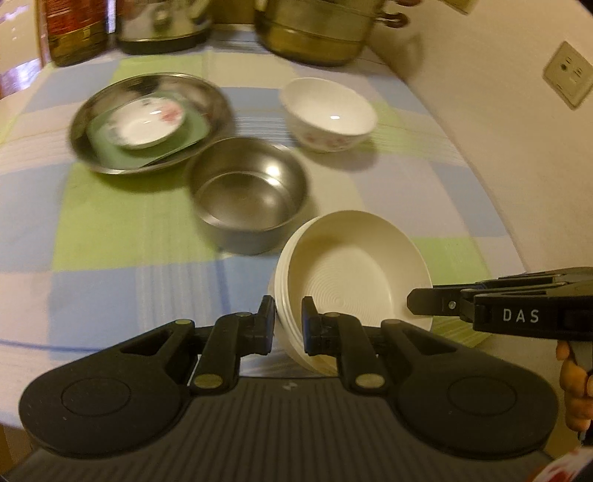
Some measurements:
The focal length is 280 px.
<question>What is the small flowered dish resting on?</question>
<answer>A green square plate</answer>
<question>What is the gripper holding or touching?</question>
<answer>The gripper is at the rim of a tilted cream bowl.</answer>
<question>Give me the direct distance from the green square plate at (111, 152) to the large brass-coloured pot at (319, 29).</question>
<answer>41.5 centimetres.</answer>
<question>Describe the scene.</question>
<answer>A table covered with a blue, green and white checked cloth stands beside a pale wall with a socket. On it are metal and white bowls, a wide steel dish with smaller dishes inside, and metal pots at the back. A black two-fingered gripper reaches in from the near side towards a tilted cream bowl.</answer>
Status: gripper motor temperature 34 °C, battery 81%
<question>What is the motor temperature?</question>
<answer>34 °C</answer>
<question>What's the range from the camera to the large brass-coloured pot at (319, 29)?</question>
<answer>40.9 centimetres.</answer>
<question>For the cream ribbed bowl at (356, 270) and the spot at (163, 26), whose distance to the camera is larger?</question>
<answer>The spot at (163, 26).</answer>
